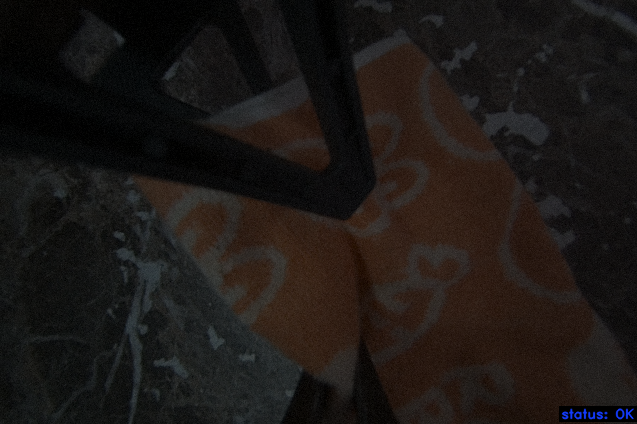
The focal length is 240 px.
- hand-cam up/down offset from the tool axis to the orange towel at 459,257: up by 27 mm
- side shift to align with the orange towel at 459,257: right by 52 mm
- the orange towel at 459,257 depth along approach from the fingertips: 18 mm
